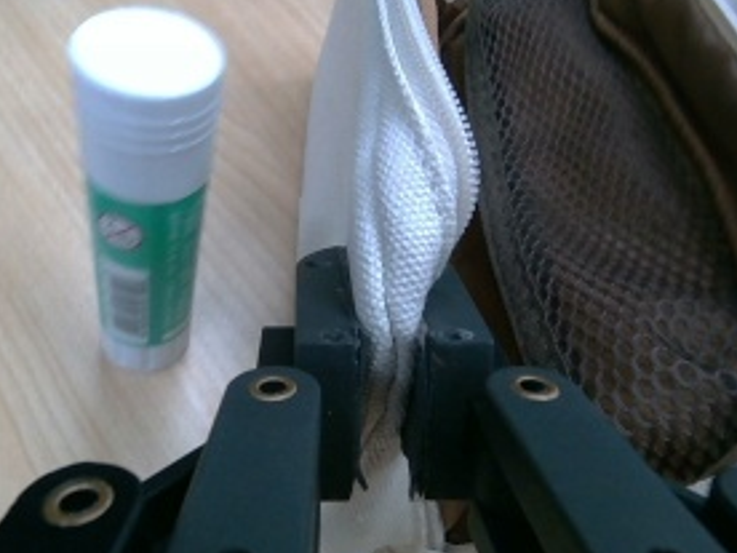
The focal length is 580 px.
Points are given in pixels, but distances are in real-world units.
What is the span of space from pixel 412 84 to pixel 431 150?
0.010 metres

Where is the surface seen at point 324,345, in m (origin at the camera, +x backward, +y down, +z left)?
(-0.076, 0.009, 0.006)

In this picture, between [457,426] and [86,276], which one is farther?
[86,276]

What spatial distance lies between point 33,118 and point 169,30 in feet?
0.452

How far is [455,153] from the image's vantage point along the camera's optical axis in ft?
0.270

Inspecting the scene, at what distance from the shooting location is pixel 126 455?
14.6 centimetres

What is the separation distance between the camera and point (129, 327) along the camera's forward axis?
0.464 ft

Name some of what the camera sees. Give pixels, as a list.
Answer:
- pencil case (612,209)

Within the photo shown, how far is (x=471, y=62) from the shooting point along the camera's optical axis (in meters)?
0.201

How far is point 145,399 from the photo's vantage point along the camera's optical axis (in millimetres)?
156

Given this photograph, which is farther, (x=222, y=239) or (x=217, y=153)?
(x=217, y=153)

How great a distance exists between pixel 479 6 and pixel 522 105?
0.052 metres

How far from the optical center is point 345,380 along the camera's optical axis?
77mm

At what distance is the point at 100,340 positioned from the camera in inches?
6.35

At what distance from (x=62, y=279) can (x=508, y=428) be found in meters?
0.150

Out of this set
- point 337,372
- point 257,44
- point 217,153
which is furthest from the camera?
point 257,44

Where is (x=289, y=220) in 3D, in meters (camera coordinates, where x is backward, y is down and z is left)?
(-0.208, -0.020, 0.029)

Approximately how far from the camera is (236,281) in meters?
0.187
